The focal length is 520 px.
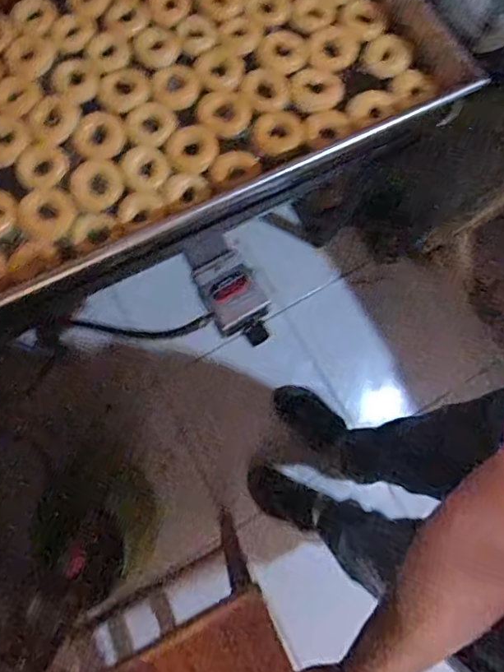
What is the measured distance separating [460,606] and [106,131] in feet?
2.171

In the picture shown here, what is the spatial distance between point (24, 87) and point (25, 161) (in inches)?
4.76

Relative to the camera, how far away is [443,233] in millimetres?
1332

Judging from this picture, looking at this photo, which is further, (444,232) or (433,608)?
(444,232)

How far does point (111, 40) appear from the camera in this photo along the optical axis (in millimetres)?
709

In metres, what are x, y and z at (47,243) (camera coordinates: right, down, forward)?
(-0.280, -0.126, 0.670)

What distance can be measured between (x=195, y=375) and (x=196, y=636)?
722 millimetres

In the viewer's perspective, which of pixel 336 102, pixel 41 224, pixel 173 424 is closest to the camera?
pixel 41 224

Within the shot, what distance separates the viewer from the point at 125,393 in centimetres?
141.5

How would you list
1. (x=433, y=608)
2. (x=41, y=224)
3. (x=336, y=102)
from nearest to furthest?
1. (x=433, y=608)
2. (x=41, y=224)
3. (x=336, y=102)

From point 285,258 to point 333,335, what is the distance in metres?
0.254

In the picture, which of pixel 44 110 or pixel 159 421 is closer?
pixel 44 110

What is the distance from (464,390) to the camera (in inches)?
58.78

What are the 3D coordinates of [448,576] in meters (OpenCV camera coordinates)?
(0.166, 0.198, 0.543)

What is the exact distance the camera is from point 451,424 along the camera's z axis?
4.793 ft

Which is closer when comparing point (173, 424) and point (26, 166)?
point (26, 166)

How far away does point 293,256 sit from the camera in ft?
5.108

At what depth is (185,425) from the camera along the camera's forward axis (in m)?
1.468

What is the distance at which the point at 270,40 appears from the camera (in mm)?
736

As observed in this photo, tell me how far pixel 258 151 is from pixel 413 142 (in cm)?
53.7

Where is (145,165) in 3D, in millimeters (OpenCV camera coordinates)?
(-151, -242, 694)

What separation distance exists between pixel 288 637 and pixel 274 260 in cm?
88.7

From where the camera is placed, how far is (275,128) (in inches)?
28.54
